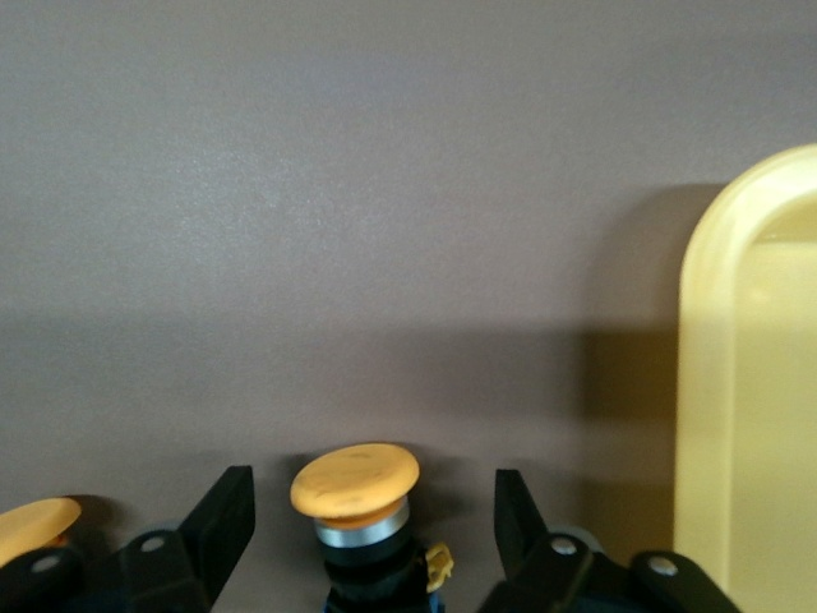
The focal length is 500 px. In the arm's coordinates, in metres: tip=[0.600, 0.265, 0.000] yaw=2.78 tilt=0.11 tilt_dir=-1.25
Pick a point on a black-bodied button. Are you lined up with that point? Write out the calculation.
Black-bodied button: at (360, 512)
Going straight down, the gripper lands at: (379, 488)
Error right in the picture ≈ -0.002 m
Error up in the picture ≈ 0.002 m
Picture right, in the arm's axes = (cos(yaw), sin(yaw)) = (cos(2.78), sin(2.78)) = (-0.935, 0.354)
Picture up, in the arm's axes = (-sin(yaw), cos(yaw)) = (-0.354, -0.935)
Move = error right × picture right + error up × picture up = -0.002 × (-0.935, 0.354) + 0.002 × (-0.354, -0.935) = (0.001, -0.003) m
Goal = tip + move = (0.600, 0.265) + (0.001, -0.003) = (0.601, 0.262) m
Length of the move = √(0.001² + (-0.003)²) = 0.003 m
Lined up (within 0.02 m)? 0.003 < 0.02, so yes
